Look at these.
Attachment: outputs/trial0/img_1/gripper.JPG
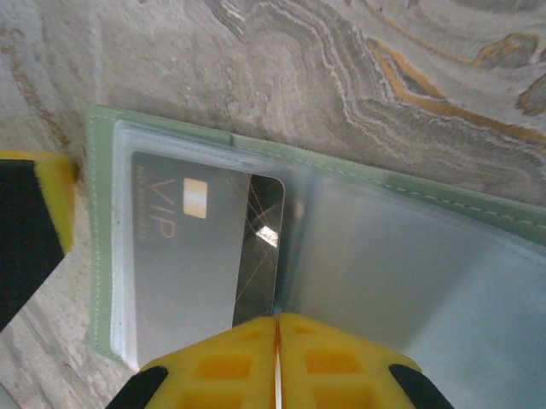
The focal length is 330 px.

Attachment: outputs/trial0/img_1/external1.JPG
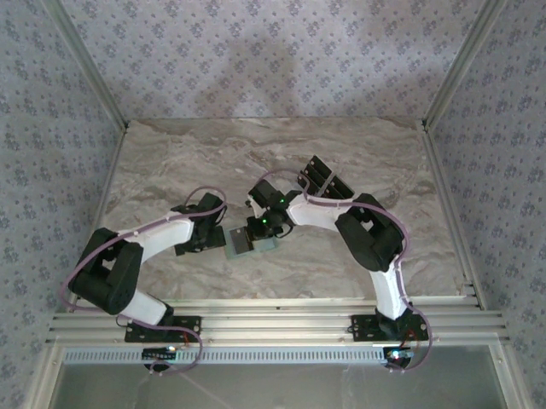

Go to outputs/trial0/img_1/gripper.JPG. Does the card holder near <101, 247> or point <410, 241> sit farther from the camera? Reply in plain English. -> Farther: the card holder near <101, 247>
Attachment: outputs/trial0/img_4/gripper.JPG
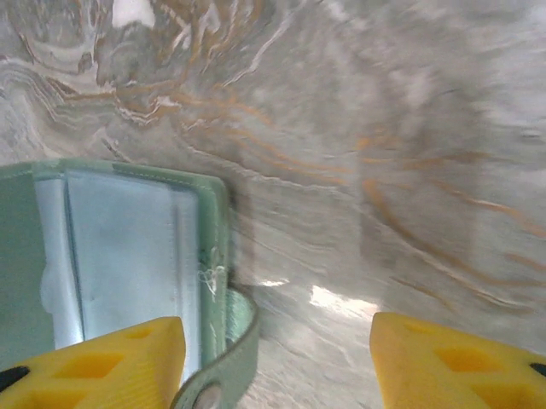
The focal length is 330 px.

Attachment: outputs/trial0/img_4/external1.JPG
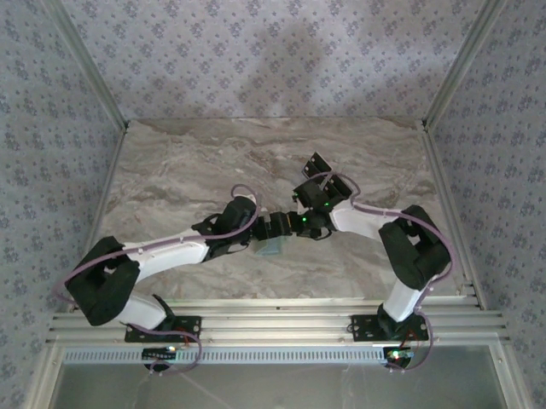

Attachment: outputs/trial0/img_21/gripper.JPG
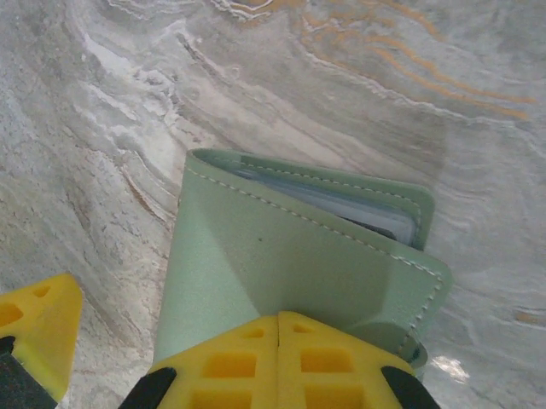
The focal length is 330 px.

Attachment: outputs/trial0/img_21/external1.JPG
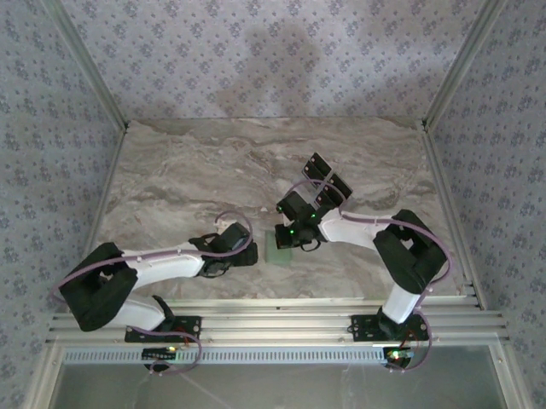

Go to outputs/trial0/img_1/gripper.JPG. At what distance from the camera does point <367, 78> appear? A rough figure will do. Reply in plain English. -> 8 centimetres from the camera.
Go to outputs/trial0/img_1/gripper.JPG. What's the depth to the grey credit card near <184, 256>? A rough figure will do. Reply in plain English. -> Maybe 12 centimetres.
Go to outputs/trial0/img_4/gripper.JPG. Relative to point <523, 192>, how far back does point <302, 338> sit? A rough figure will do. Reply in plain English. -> Roughly 4 centimetres farther from the camera.
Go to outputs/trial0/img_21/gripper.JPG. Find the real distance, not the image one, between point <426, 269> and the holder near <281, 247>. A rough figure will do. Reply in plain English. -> About 4 centimetres, straight-line.
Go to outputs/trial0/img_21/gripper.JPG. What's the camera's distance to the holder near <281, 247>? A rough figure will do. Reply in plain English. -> Estimated at 9 centimetres.
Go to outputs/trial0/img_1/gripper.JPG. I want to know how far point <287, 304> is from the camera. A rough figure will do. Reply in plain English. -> It's roughly 10 centimetres from the lens.
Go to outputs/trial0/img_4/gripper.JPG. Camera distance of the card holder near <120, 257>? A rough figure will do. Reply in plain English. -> Roughly 14 centimetres from the viewpoint.
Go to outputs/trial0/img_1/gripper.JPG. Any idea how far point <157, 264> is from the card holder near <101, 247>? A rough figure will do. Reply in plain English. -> They're about 3 centimetres apart.
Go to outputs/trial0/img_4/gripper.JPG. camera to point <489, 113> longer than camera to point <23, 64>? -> No
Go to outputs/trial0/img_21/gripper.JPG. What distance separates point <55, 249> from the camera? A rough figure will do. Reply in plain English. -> Its depth is about 15 centimetres.
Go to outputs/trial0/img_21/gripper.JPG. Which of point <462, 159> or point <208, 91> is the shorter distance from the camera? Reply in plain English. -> Point <462, 159> is closer to the camera.
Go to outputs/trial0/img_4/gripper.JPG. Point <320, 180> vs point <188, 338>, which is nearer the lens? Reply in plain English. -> It looks like point <320, 180> is nearer.
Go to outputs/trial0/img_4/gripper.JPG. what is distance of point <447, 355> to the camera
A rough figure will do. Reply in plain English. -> 7 centimetres, roughly.
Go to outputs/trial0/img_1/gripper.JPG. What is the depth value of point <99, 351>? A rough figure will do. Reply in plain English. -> That's 16 centimetres.
